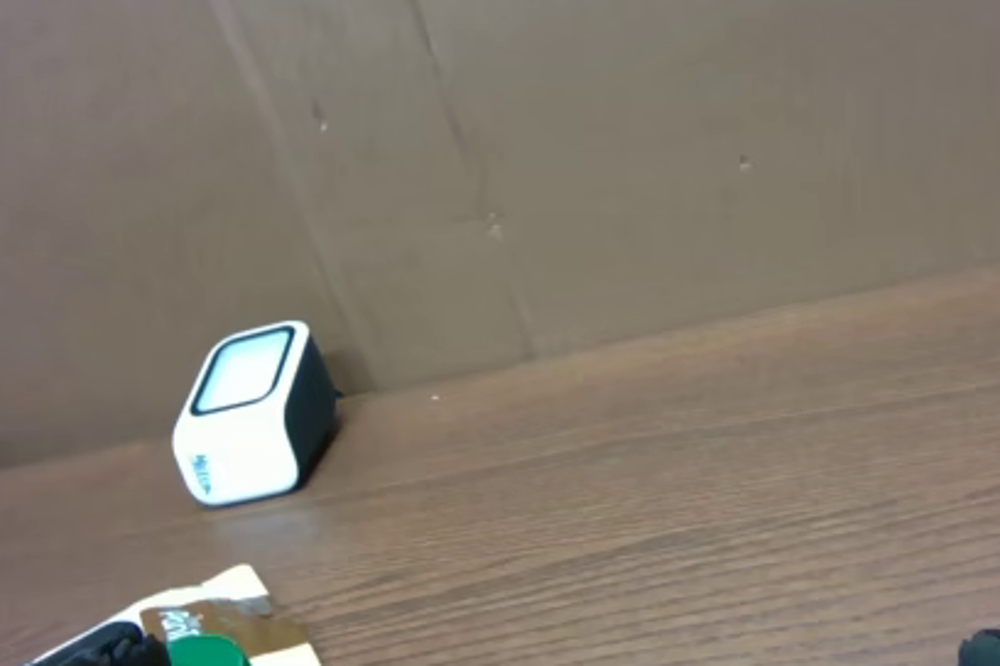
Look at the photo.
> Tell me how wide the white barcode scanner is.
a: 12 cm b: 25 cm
a
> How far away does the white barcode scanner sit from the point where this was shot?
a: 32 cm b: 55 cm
b
